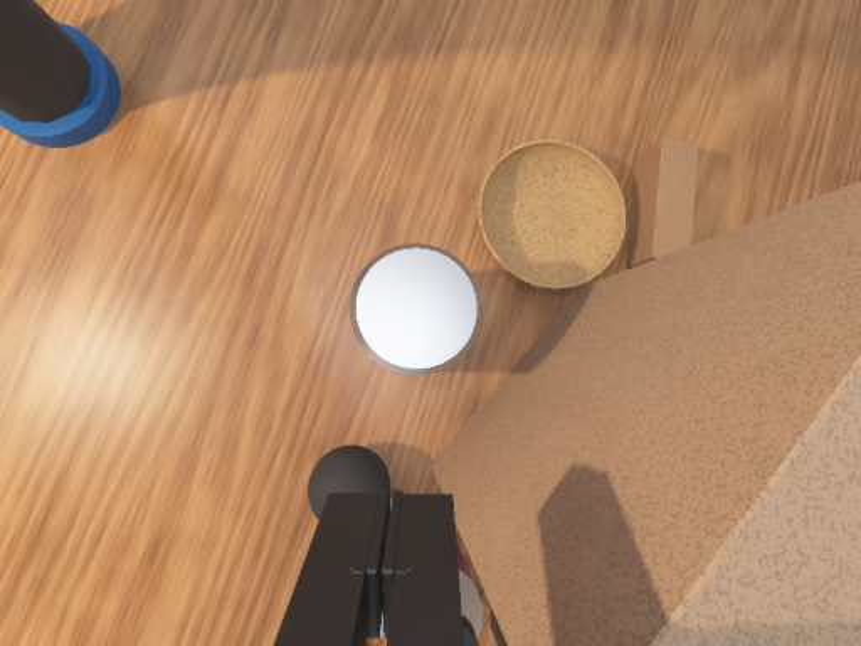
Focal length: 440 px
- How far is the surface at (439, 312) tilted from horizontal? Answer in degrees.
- 0°
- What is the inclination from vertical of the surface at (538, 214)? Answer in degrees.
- 90°
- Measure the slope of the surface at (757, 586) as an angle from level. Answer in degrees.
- 0°
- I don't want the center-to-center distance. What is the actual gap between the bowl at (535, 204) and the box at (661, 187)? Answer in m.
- 0.02 m
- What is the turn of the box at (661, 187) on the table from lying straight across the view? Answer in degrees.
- 82°
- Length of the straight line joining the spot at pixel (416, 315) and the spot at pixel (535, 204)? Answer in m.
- 0.18 m
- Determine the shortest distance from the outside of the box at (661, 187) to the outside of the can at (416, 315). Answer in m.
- 0.15 m
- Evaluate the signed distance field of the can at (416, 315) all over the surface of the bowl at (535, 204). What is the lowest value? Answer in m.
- 0.04 m
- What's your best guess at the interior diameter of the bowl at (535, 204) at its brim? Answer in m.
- 0.11 m
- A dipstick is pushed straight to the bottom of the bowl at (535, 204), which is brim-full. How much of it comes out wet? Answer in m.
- 0.03 m
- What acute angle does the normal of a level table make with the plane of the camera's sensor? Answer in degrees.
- 82°
